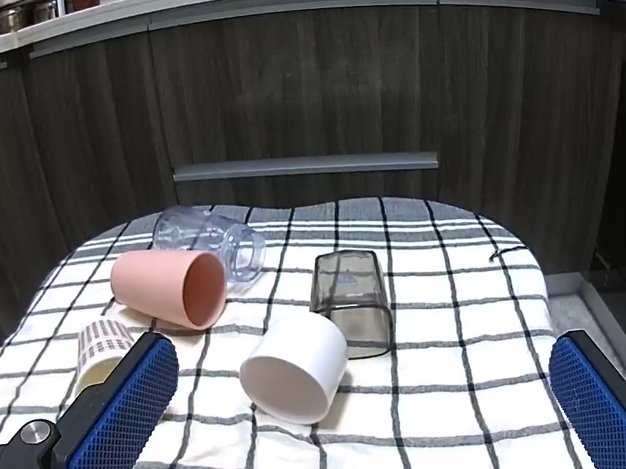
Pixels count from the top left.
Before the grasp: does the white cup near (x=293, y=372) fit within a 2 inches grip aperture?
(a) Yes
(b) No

(b)

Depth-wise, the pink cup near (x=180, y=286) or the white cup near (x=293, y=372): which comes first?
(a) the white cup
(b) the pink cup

(a)

